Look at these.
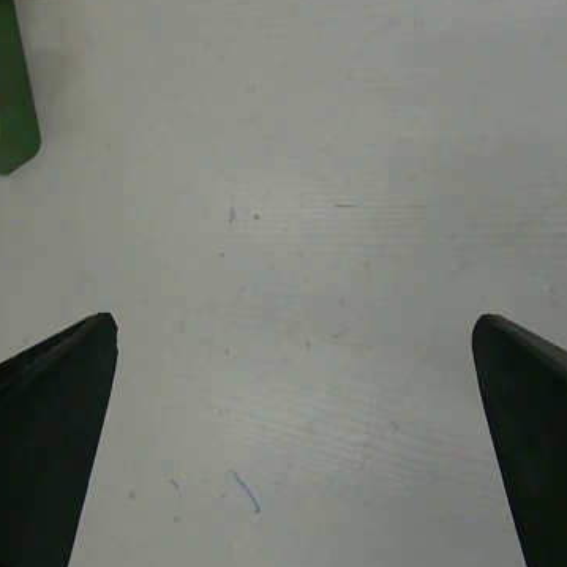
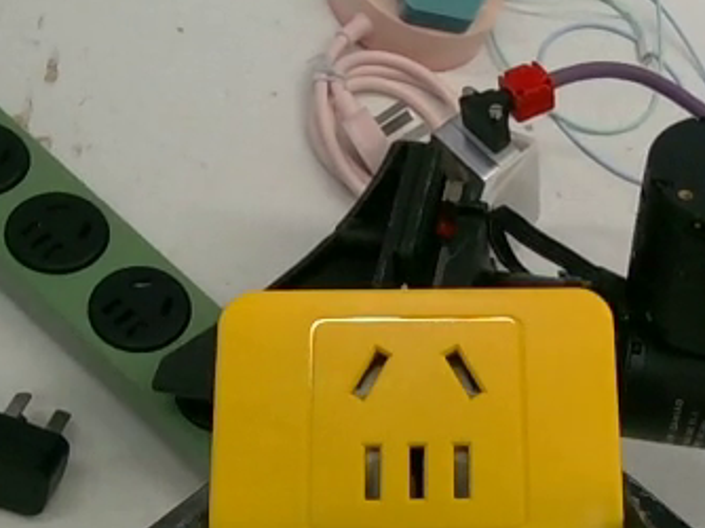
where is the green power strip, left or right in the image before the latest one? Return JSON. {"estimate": "left"}
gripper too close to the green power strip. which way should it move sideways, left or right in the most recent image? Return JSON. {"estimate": "right"}
